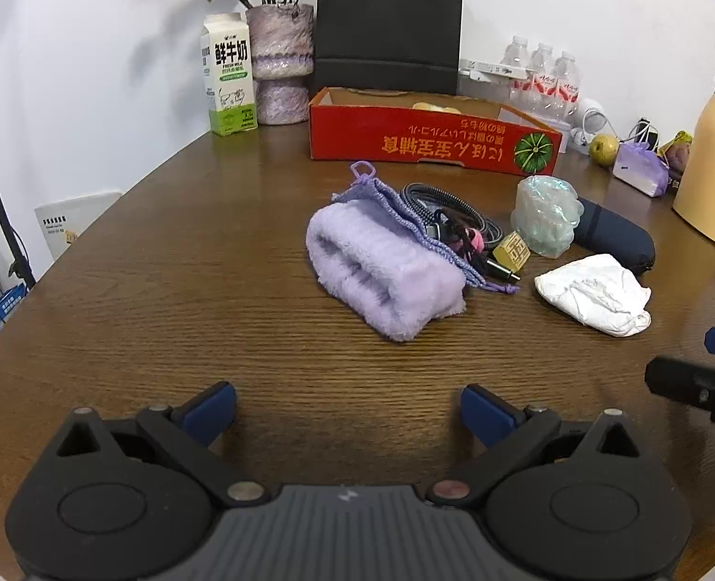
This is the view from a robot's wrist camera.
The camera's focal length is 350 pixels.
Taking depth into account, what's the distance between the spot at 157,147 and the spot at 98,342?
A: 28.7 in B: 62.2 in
A
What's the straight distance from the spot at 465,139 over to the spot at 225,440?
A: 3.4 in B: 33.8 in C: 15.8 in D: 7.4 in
C
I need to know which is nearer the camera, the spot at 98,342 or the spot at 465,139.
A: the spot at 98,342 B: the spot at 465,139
A
